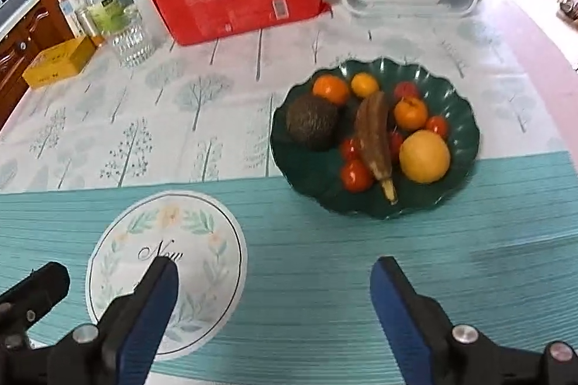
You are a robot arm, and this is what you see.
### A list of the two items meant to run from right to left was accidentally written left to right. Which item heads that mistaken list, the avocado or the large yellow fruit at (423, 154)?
the avocado

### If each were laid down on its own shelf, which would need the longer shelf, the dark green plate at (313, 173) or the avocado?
the dark green plate

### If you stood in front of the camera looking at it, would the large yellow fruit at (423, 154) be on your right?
no

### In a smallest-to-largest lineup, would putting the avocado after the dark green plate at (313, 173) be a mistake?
yes

